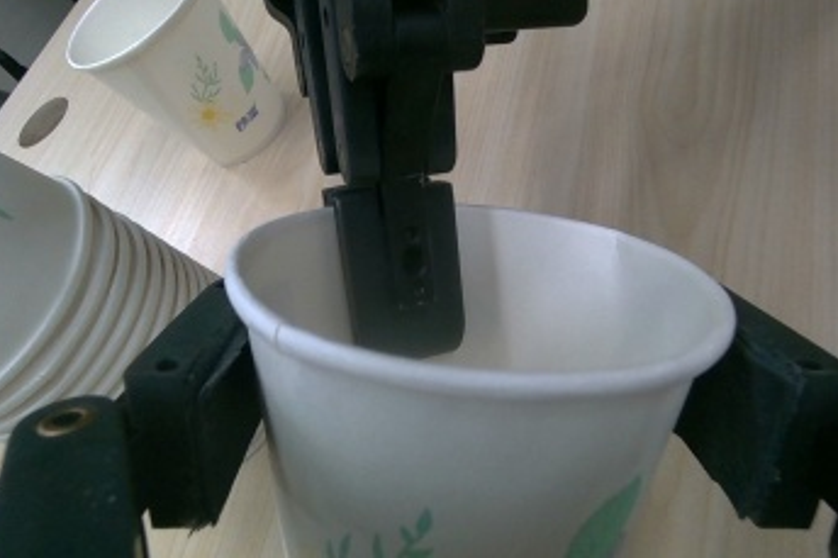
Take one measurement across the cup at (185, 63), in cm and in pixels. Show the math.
True span ≈ 5.9 cm
Edges: (152, 115), (223, 8)
Span in pixels = √((223 − 152)² + (115 − 8)²) = 128 px
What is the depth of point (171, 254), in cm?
16.8
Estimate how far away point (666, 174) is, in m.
0.183
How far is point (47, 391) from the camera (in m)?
0.130
